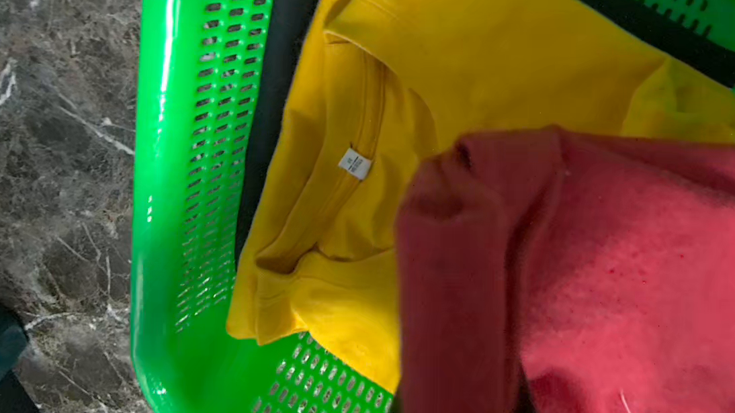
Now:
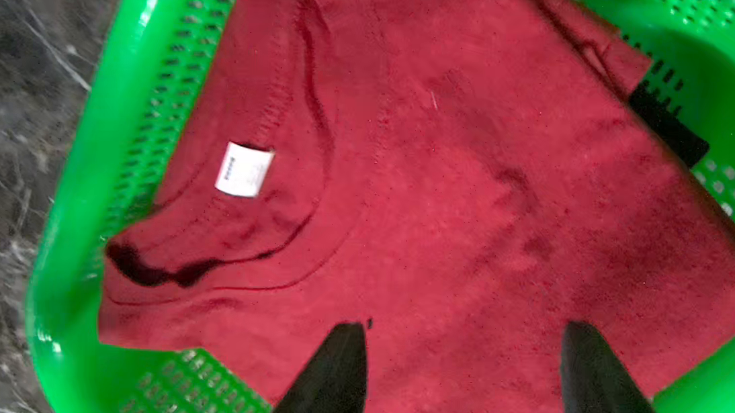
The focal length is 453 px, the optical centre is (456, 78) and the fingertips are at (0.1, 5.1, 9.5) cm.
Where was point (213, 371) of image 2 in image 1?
[314, 380]
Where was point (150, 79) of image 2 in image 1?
[187, 128]
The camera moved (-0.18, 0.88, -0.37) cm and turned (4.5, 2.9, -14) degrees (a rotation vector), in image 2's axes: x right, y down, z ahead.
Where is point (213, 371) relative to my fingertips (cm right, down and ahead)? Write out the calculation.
Same point in image 1: (314, 380)
Lens distortion: small, but non-square pixels can throw off triangulation
Estimated depth ≈ 26.6 cm
Right of the camera ≈ -14.3 cm
Down from the camera ≈ 16.1 cm
Offset = (right, down, depth) - fingertips = (-14.3, 16.1, 26.6) - (0.1, 5.1, 9.5) = (-14.4, 11.0, 17.1) cm
Between the fingers? no
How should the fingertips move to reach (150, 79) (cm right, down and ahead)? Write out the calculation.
Same point in image 1: (187, 128)
Lens distortion: small, but non-square pixels can throw off triangulation
Estimated depth ≈ 20.4 cm
Right of the camera = (x - centre x) × depth / focal length = (150 - 456) × 20.4 / 453 = -13.8 cm
Down from the camera = (y - centre y) × depth / focal length = (79 - 78) × 20.4 / 453 = 0.0 cm
Offset = (right, down, depth) - fingertips = (-13.8, 0.0, 20.4) - (0.1, 5.1, 9.5) = (-13.9, -5.1, 10.9) cm
Between the fingers? no
